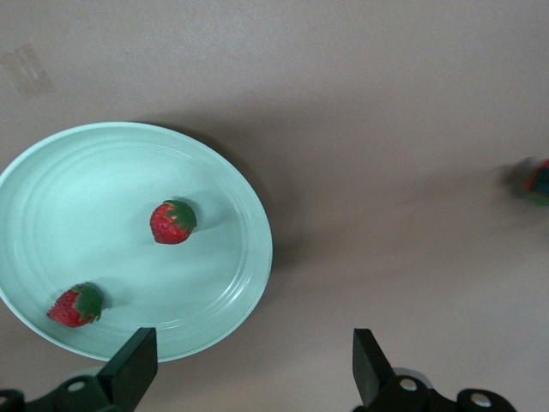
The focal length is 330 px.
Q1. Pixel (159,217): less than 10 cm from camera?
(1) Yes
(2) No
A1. (2) No

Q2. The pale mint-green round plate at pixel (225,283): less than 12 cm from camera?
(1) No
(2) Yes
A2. (1) No

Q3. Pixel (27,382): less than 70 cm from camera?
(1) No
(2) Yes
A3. (2) Yes

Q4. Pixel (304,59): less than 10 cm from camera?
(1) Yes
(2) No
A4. (2) No

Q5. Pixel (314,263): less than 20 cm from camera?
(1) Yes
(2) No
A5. (2) No

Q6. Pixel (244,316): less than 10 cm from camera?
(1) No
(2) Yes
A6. (1) No

